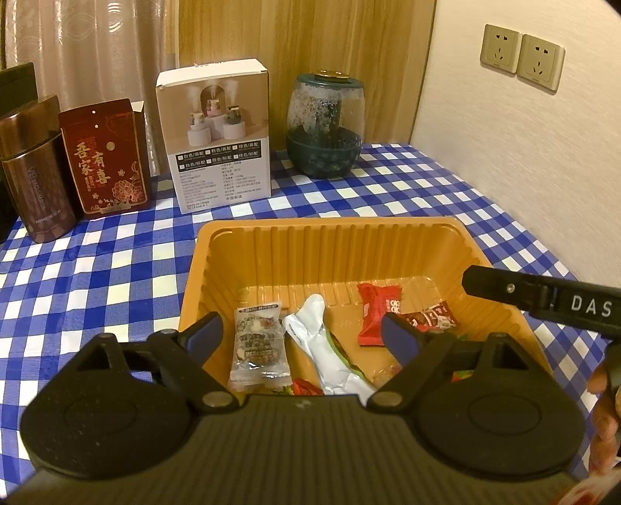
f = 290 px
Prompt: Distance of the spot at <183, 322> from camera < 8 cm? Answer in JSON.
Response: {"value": false}

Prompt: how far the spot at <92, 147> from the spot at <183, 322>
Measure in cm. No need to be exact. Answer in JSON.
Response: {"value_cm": 28}

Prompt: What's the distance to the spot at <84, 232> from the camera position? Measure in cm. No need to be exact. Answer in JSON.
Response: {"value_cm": 32}

